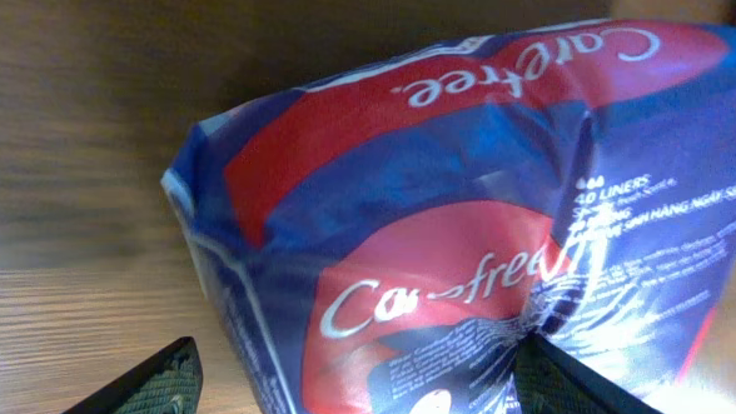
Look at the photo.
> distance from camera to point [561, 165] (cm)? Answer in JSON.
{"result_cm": 7.4}
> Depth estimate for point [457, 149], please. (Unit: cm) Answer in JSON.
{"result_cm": 6.9}
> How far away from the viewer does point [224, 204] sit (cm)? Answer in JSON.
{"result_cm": 6.8}
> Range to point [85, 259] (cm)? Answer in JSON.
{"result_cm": 10.0}
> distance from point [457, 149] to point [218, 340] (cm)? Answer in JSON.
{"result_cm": 9.8}
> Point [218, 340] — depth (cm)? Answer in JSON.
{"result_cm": 12.5}
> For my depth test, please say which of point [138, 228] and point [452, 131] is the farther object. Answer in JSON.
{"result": "point [138, 228]"}
